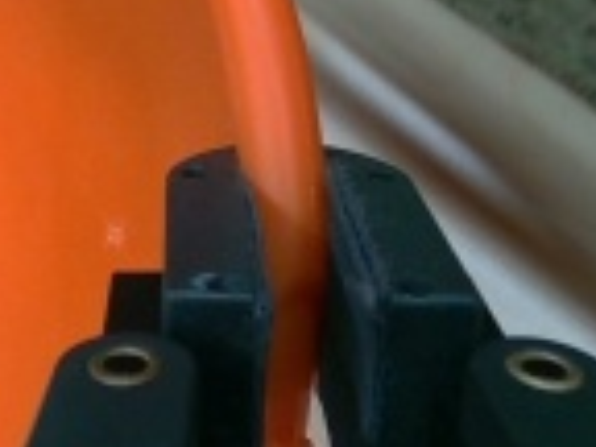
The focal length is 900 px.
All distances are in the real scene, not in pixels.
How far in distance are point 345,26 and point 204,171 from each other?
0.555 ft

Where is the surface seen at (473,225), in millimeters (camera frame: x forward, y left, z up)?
(224, -41, 0)

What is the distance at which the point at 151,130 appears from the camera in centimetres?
17.1

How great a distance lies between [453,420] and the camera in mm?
78

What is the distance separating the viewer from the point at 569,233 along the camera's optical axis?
0.22m

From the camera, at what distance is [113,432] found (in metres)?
0.06

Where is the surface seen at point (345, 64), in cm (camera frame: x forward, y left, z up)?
(25.0, -1.3, 4.4)

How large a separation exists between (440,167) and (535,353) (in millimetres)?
161

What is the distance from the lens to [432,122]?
237 millimetres

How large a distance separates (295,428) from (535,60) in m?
0.16

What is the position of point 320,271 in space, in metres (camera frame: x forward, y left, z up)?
(0.090, -0.002, -0.005)

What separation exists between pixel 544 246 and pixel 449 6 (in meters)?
0.07

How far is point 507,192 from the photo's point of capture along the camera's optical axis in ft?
0.74

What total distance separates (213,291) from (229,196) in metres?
0.02

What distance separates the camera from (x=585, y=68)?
0.714 feet

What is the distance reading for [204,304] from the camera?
74mm

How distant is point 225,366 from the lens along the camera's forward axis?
76 mm
